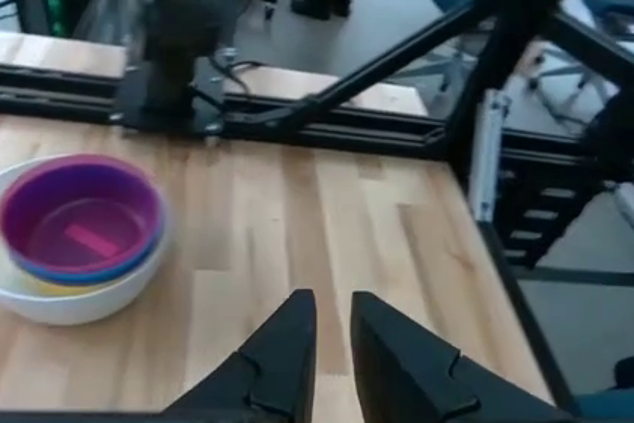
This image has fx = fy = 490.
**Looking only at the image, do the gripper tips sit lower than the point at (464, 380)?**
no

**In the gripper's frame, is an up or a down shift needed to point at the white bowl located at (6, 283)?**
down

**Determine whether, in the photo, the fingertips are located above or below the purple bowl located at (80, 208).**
below

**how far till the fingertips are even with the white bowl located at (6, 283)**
around 0.222 m

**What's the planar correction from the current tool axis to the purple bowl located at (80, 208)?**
0.197 m left, 0.066 m down

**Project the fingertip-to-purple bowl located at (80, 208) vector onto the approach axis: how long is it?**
around 0.311 m

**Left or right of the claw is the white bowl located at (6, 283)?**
left

